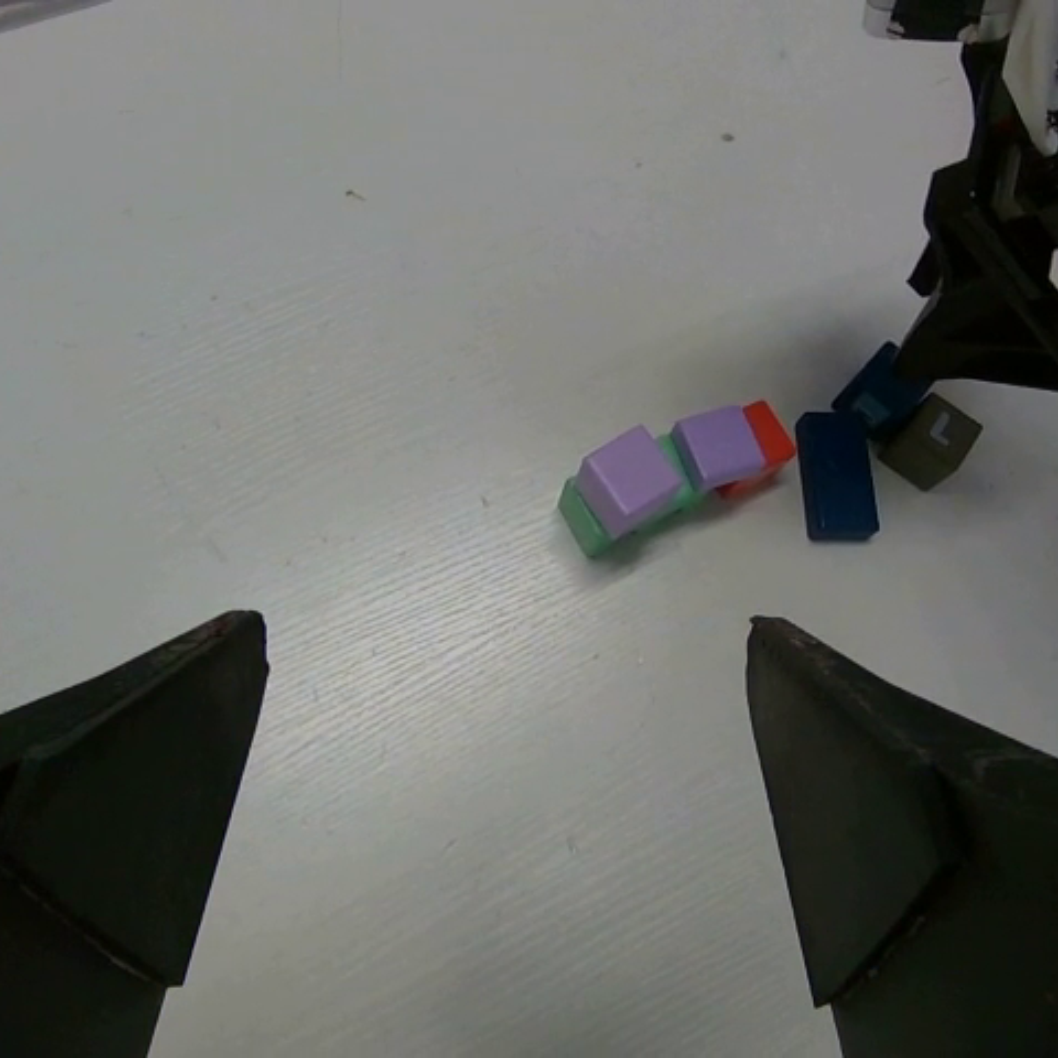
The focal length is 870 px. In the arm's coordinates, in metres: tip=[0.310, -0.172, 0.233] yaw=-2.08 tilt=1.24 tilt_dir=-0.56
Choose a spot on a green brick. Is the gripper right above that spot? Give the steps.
Green brick: pixel (589, 534)
Spot straight below the gripper: (455, 764)
Offset right in the picture ≈ 0.054 m
Offset up in the picture ≈ 0.094 m
Picture right, in the arm's axes = (cos(yaw), sin(yaw)) = (cos(-2.08), sin(-2.08)) = (-0.487, -0.873)
Picture up, in the arm's axes = (-sin(yaw), cos(yaw)) = (0.873, -0.487)
Move = offset right × picture right + offset up × picture up = 0.054 × (-0.487, -0.873) + 0.094 × (0.873, -0.487) = (0.056, -0.093) m
Target = tip + move = (0.310, -0.172) + (0.056, -0.093) = (0.366, -0.265) m
Length of the move = √(0.056² + (-0.093)²) = 0.109 m
Lined up (within 0.02 m)? 0.109 ≥ 0.02, so no
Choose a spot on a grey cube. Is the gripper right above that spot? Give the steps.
Grey cube: pixel (929, 450)
Spot straight below the gripper: (455, 764)
Offset right in the picture ≈ 0.210 m
Offset up in the picture ≈ 0.138 m
Picture right, in the arm's axes = (cos(yaw), sin(yaw)) = (cos(-2.08), sin(-2.08)) = (-0.487, -0.873)
Picture up, in the arm's axes = (-sin(yaw), cos(yaw)) = (0.873, -0.487)
Move = offset right × picture right + offset up × picture up = 0.210 × (-0.487, -0.873) + 0.138 × (0.873, -0.487) = (0.018, -0.251) m
Target = tip + move = (0.310, -0.172) + (0.018, -0.251) = (0.328, -0.423) m
Length of the move = √(0.018² + (-0.251)²) = 0.252 m
Lined up (within 0.02 m)? 0.252 ≥ 0.02, so no
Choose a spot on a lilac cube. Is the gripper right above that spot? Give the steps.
Lilac cube: pixel (629, 483)
Spot straight below the gripper: (455, 764)
Offset right in the picture ≈ 0.063 m
Offset up in the picture ≈ 0.101 m
Picture right, in the arm's axes = (cos(yaw), sin(yaw)) = (cos(-2.08), sin(-2.08)) = (-0.487, -0.873)
Picture up, in the arm's axes = (-sin(yaw), cos(yaw)) = (0.873, -0.487)
Move = offset right × picture right + offset up × picture up = 0.063 × (-0.487, -0.873) + 0.101 × (0.873, -0.487) = (0.057, -0.104) m
Target = tip + move = (0.310, -0.172) + (0.057, -0.104) = (0.367, -0.276) m
Length of the move = √(0.057² + (-0.104)²) = 0.119 m
Lined up (within 0.02 m)? 0.119 ≥ 0.02, so no
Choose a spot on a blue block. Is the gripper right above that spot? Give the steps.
Blue block: pixel (836, 461)
Spot straight below the gripper: (455, 764)
Offset right in the picture ≈ 0.172 m
Offset up in the picture ≈ 0.136 m
Picture right, in the arm's axes = (cos(yaw), sin(yaw)) = (cos(-2.08), sin(-2.08)) = (-0.487, -0.873)
Picture up, in the arm's axes = (-sin(yaw), cos(yaw)) = (0.873, -0.487)
Move = offset right × picture right + offset up × picture up = 0.172 × (-0.487, -0.873) + 0.136 × (0.873, -0.487) = (0.035, -0.216) m
Target = tip + move = (0.310, -0.172) + (0.035, -0.216) = (0.345, -0.388) m
Length of the move = √(0.035² + (-0.216)²) = 0.219 m
Lined up (within 0.02 m)? 0.219 ≥ 0.02, so no
